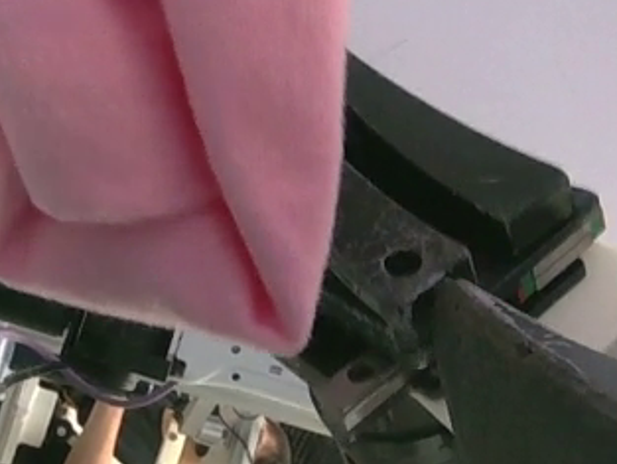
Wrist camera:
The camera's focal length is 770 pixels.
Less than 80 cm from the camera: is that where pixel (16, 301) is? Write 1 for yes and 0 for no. 1
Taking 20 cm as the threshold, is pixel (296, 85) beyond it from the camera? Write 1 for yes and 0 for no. 0
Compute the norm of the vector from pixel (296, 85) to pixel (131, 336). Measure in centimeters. My estimate is 45.0 cm.
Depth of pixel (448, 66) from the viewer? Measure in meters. Around 0.785 m.
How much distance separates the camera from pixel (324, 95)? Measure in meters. Approximately 0.087 m.
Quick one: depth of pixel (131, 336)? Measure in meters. The camera is 0.510 m from pixel (131, 336).
